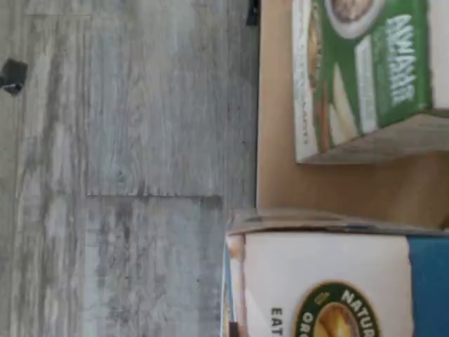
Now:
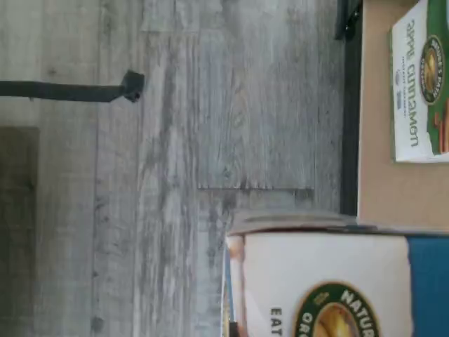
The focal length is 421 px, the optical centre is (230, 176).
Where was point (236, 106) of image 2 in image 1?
[134, 100]
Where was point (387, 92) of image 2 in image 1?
[289, 81]
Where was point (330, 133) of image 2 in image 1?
[241, 131]
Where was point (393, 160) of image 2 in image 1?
[295, 162]
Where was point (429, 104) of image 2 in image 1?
[314, 91]
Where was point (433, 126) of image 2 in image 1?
[316, 117]
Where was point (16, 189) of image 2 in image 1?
out of view
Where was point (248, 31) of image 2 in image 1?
[147, 15]
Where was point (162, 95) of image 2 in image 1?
[47, 87]
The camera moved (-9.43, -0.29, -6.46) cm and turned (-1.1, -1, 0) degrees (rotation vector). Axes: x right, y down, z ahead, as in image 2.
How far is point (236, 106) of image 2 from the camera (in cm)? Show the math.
Match in image 1: (134, 100)
Lens distortion: small
Without the rotation = (134, 100) rotated by (1.1, 1, 0) degrees = (141, 92)
Parallax in x = 141 - 236 = -95 px
Pixels from centre = 141 - 230 = -89 px
Depth = (focal length × move right - pixels from centre × move ahead) / parallax = (421 × (-9.43) - (-89) × (-6.46)) / (-95) = (-3970.03 - 574.94) / (-95) = -4544.97 / (-95) = 47.8 cm
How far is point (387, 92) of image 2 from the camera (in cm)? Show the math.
Match in image 1: (289, 81)
Lens distortion: small
Without the rotation = (289, 81) rotated by (1.1, 1, 0) degrees = (297, 72)
Parallax in x = 297 - 387 = -90 px
Pixels from centre = 297 - 230 = 67 px
Depth = (focal length × move right - pixels from centre × move ahead) / parallax = (421 × (-9.43) - 67 × (-6.46)) / (-90) = (-3970.03 - (-432.82)) / (-90) = -3537.21 / (-90) = 39.3 cm
